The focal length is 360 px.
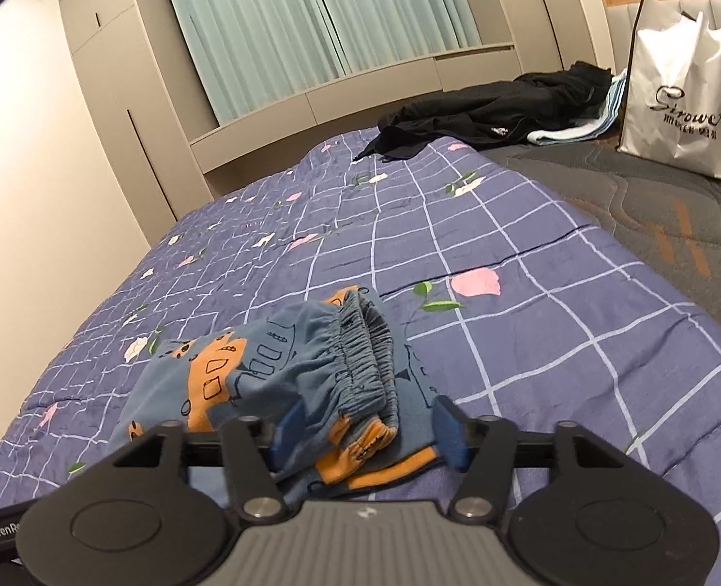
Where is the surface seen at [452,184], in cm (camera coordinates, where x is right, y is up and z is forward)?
(13.3, 16.0, 49.5)

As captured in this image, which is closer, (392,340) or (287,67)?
(392,340)

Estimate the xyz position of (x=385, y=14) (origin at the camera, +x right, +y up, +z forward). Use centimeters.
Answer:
(13.9, 172.1, 171.5)

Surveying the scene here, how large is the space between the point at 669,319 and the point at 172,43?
2.568m

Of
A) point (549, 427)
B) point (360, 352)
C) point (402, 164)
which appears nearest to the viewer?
point (549, 427)

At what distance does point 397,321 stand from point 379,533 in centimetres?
21.8

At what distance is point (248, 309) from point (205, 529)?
1.091 ft

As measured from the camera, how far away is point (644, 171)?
1.452 ft

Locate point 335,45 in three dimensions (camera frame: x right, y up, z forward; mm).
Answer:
(-164, 1528, 1827)

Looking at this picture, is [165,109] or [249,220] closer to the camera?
[249,220]

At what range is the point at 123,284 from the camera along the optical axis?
0.799 meters

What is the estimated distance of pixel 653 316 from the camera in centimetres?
15.9

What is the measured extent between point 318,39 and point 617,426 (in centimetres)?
237.2

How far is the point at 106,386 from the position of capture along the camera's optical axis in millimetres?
364

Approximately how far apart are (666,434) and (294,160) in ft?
6.620

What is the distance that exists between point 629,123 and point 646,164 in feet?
0.346

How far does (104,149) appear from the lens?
1.631 metres

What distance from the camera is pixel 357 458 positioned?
150 millimetres

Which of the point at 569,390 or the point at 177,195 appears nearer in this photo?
the point at 569,390

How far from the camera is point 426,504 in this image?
0.055m

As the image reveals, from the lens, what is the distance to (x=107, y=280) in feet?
5.103

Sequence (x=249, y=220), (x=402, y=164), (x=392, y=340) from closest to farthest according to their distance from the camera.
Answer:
(x=392, y=340), (x=402, y=164), (x=249, y=220)

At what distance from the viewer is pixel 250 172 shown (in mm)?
1914
